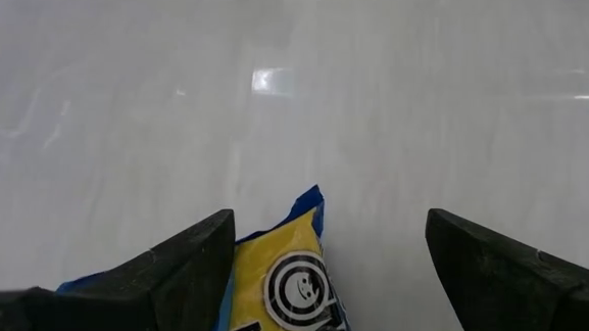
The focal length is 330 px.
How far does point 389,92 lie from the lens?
156mm

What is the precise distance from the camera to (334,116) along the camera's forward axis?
154 millimetres

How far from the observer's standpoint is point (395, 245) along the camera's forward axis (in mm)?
133

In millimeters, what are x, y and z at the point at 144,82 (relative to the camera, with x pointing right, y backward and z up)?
(-74, -164, 41)

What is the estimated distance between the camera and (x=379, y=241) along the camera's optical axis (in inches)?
5.28

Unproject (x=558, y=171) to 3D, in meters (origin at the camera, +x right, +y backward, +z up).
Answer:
(0.115, -0.139, -0.002)

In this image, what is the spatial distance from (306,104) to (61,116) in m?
0.117

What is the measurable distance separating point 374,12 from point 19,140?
7.24 inches

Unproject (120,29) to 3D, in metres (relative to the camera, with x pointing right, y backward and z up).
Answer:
(-0.091, -0.176, 0.072)

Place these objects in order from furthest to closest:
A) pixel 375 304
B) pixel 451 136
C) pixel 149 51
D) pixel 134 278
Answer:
1. pixel 149 51
2. pixel 451 136
3. pixel 375 304
4. pixel 134 278

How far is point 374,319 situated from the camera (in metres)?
0.125

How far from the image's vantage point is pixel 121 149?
15.3 centimetres

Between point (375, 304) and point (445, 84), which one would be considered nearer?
point (375, 304)

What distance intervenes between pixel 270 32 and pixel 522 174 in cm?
13.6

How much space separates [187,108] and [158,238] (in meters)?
0.061

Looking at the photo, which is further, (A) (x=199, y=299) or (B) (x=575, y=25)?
(B) (x=575, y=25)

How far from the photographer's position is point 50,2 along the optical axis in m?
0.184

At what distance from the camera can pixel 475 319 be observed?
80 millimetres

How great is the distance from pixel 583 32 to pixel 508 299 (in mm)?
165

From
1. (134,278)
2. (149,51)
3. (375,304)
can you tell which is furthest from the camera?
(149,51)

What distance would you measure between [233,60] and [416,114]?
3.66 inches

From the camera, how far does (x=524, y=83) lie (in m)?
0.154

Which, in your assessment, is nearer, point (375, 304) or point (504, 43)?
point (375, 304)
